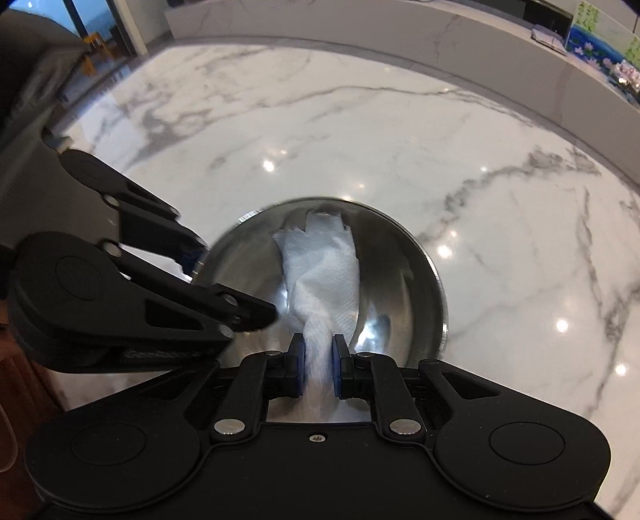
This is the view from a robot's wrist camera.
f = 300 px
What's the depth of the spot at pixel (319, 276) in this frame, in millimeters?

150 millimeters

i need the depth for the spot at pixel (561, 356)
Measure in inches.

6.6 inches

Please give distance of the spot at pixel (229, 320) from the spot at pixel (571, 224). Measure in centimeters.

30.8 centimeters

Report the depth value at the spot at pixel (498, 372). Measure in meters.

0.173 meters

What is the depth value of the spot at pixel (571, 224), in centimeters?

21.4 centimeters

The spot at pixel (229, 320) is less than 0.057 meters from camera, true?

no

